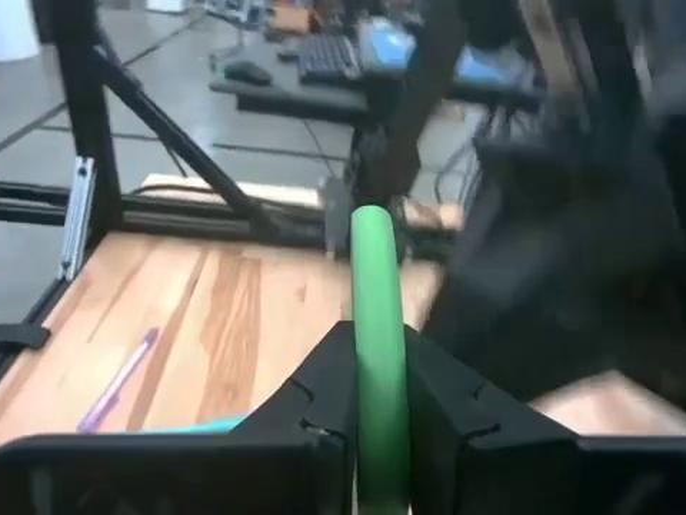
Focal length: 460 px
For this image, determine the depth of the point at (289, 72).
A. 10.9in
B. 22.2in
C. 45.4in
C
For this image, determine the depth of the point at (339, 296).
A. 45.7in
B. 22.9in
B
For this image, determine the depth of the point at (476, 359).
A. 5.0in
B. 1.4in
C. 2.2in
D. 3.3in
A
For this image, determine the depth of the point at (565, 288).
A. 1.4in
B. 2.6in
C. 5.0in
C
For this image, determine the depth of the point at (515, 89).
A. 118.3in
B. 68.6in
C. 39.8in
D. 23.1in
C
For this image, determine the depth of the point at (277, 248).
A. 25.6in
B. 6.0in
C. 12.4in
A
